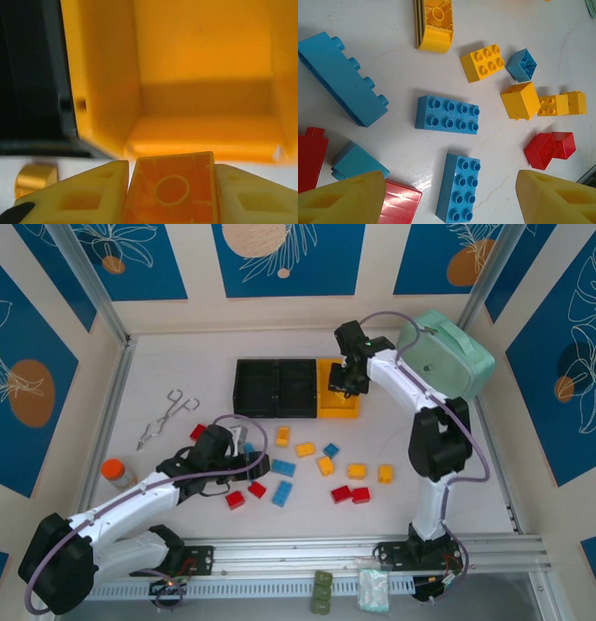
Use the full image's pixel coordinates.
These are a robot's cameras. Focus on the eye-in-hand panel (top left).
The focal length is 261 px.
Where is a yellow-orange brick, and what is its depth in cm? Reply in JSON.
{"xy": [171, 195], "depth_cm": 7.5}
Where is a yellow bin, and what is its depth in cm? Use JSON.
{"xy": [97, 56], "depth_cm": 14.2}
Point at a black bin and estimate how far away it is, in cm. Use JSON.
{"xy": [4, 35], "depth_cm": 22.6}
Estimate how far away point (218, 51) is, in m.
0.189
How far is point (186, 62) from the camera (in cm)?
19.6
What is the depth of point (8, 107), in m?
0.227
